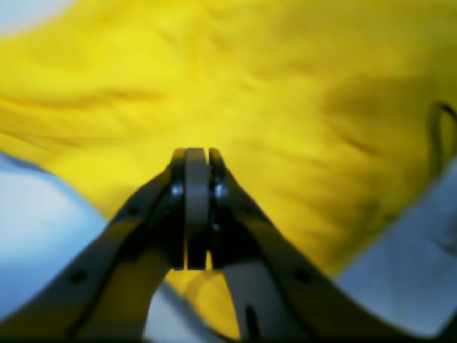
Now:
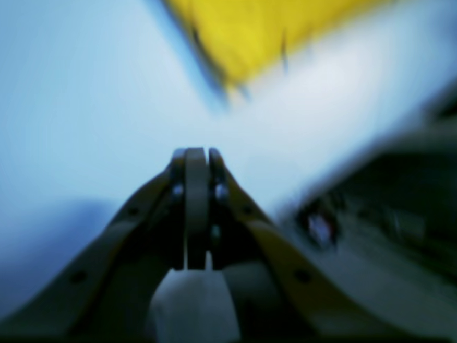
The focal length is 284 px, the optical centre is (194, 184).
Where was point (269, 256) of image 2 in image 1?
on the gripper
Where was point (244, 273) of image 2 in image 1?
on the gripper
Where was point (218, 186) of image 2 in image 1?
on the gripper
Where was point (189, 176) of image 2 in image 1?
on the gripper
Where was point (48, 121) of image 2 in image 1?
out of view
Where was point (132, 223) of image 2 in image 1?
on the gripper
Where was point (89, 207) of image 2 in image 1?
out of view
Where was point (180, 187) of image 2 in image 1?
on the gripper
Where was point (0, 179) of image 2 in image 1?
out of view
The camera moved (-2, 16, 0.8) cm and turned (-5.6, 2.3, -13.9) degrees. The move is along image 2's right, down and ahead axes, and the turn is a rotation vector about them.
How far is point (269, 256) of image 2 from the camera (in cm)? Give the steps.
In image 1: it moves with the camera, so can't triangulate
Depth ≈ 6.8 cm
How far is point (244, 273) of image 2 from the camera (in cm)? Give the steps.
In image 1: it moves with the camera, so can't triangulate
Depth ≈ 8.0 cm
